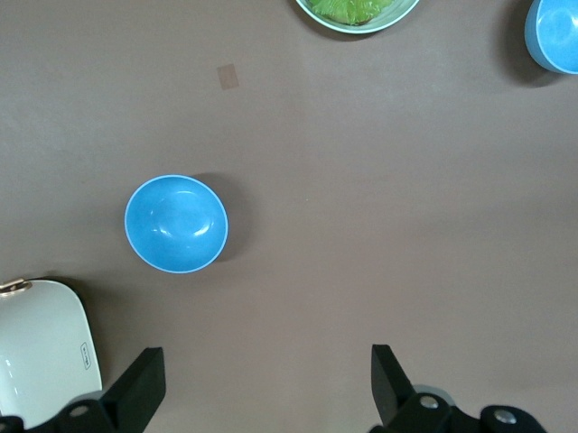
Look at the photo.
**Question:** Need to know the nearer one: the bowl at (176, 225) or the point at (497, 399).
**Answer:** the bowl at (176, 225)

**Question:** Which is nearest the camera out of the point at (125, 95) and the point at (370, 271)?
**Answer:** the point at (125, 95)

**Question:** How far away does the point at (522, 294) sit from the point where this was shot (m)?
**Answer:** 0.575 meters

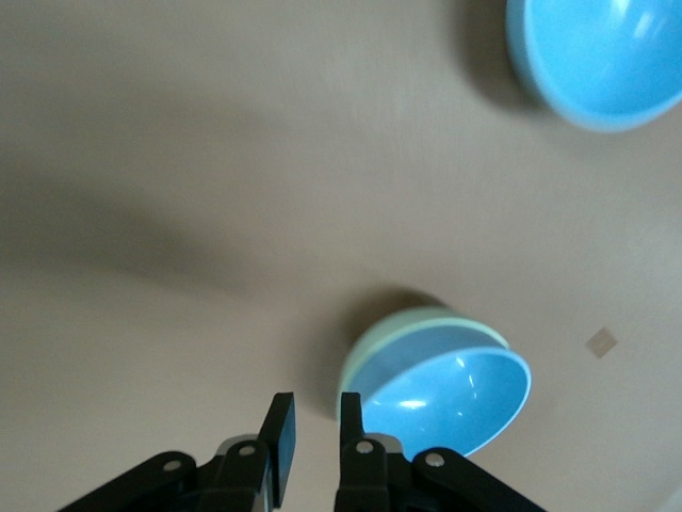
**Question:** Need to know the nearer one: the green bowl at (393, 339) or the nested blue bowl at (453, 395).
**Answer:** the green bowl

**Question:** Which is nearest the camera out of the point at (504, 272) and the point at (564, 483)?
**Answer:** the point at (504, 272)

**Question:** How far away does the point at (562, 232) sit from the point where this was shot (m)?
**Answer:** 0.324 meters

